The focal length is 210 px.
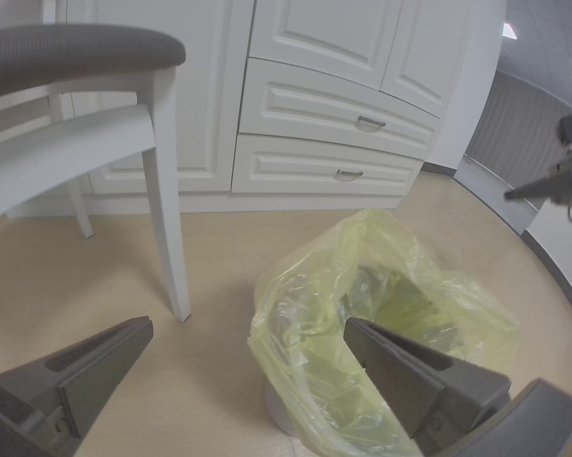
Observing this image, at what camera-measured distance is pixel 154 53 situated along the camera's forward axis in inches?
3.55

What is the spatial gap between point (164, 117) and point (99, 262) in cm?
45.7

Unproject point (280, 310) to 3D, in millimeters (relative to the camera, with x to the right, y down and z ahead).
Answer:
(-3, 60, 151)

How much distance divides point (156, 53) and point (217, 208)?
1.842ft

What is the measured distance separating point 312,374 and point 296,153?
0.555m

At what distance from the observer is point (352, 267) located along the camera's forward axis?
208mm

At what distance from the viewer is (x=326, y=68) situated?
0.451 m

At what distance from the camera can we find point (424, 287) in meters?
0.208

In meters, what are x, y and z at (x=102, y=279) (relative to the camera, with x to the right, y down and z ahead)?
(-0.406, 0.123, 0.361)

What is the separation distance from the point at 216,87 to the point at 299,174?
0.347m

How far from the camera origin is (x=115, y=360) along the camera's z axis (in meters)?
0.055

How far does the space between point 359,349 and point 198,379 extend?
0.343 m

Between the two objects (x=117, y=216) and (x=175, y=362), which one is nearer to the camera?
(x=175, y=362)

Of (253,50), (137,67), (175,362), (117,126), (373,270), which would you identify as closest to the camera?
(137,67)

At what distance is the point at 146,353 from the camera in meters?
0.297

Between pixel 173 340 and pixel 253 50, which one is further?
pixel 253 50

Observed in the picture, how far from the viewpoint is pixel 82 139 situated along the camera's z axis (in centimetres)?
9.0

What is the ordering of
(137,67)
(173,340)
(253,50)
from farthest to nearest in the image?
1. (253,50)
2. (173,340)
3. (137,67)

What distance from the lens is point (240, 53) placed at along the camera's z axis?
0.363 meters

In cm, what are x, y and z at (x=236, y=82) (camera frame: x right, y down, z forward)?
(-10.1, -32.9, 40.5)

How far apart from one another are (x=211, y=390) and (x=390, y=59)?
886mm

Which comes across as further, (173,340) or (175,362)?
(173,340)

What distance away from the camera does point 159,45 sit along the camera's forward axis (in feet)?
0.298
